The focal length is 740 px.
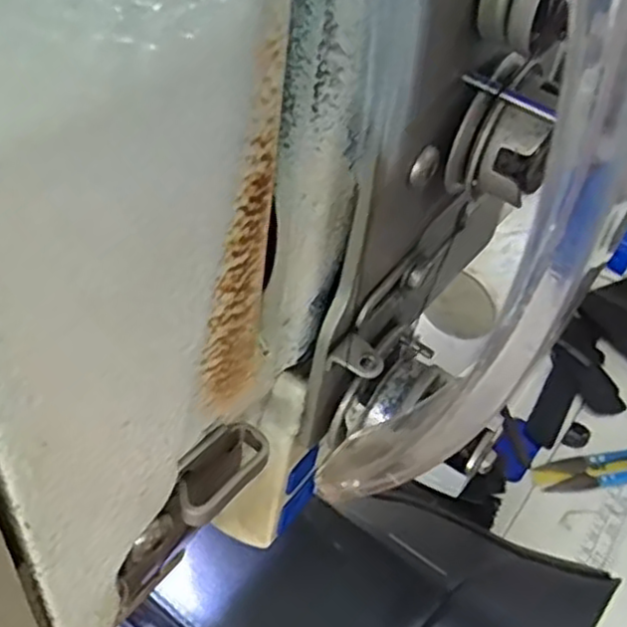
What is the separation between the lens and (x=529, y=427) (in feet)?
1.724

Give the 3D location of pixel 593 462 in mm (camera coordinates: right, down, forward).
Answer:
(193, 103, 508)

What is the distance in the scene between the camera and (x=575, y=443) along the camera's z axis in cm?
52.6

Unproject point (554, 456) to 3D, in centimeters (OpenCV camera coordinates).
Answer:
(17.0, 10.0, 51.8)

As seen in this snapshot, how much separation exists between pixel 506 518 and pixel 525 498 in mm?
24

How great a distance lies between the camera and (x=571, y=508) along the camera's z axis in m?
0.484

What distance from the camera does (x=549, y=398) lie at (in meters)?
0.541

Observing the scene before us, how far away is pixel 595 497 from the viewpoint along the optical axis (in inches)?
19.24

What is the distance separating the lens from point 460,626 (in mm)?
261

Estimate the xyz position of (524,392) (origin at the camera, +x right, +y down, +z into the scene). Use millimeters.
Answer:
(154, 58, 536)

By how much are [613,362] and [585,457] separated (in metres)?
0.102

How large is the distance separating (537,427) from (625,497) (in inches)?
2.85

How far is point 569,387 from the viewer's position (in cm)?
55.0

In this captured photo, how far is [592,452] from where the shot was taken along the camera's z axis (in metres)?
0.523

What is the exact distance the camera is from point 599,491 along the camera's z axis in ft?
1.612
